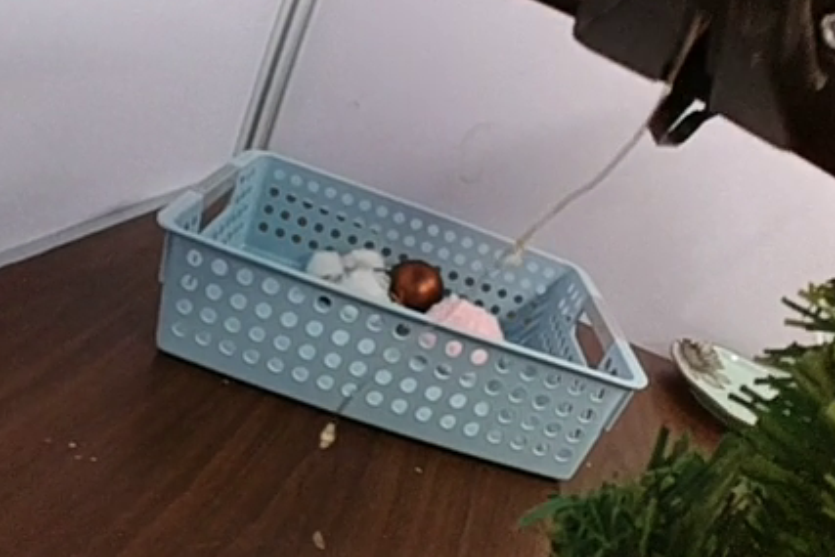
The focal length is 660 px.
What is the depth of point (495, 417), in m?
0.37
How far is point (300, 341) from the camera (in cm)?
35.6
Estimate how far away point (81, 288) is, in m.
0.39
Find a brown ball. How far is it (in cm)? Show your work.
Location: (417, 286)
Endpoints: (392, 286), (442, 286)
Apparent span = 442 - 392 = 50 px
Real span ~ 4.0 cm
Distance from the camera = focal length * real span / apparent span = 660 * 4.0 / 50 = 52.8 cm
